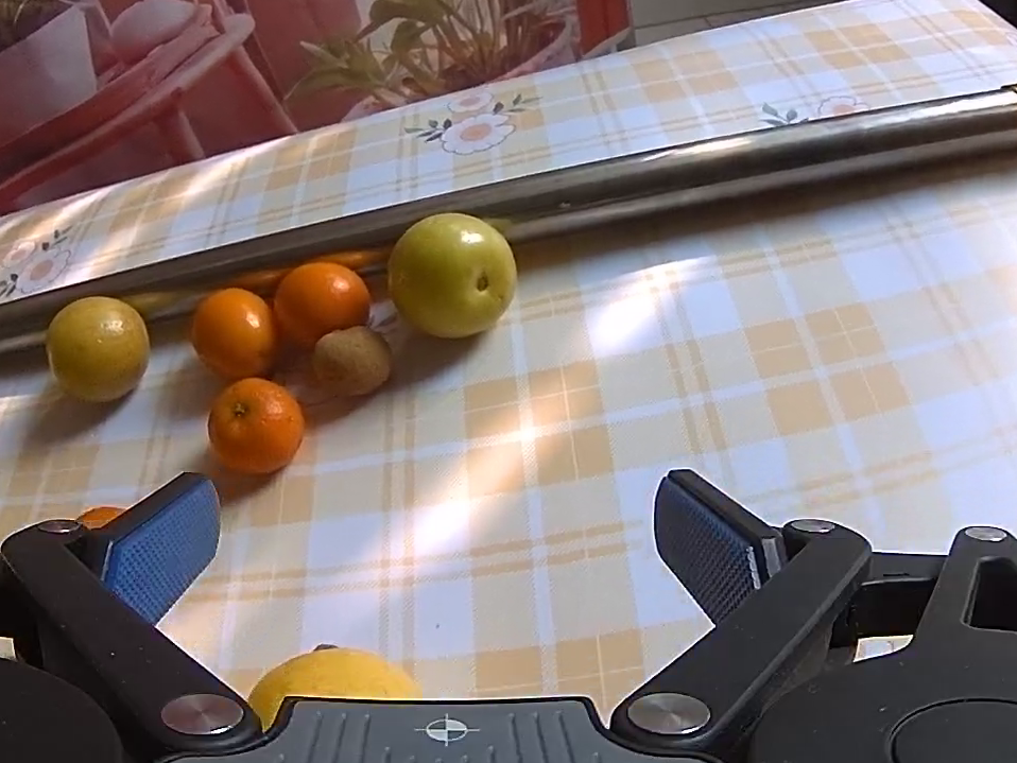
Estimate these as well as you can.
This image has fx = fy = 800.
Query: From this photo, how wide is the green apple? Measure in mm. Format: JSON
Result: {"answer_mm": 48}
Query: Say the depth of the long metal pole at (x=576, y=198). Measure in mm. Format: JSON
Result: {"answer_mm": 319}
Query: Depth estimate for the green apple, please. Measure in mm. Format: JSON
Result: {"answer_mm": 289}
